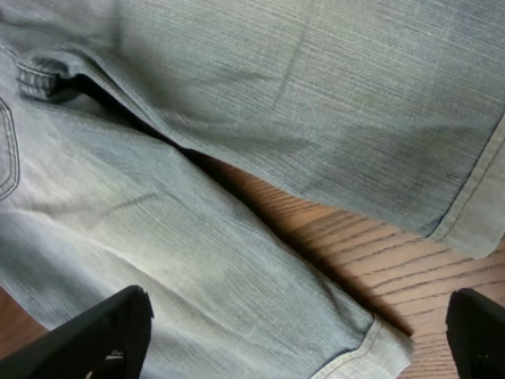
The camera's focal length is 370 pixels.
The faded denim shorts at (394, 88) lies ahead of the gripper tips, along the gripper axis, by 137mm.
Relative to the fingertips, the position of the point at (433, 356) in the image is lower.
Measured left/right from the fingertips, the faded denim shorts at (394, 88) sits 53mm right.
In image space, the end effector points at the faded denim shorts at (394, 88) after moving up.
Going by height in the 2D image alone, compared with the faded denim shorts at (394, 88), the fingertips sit lower.
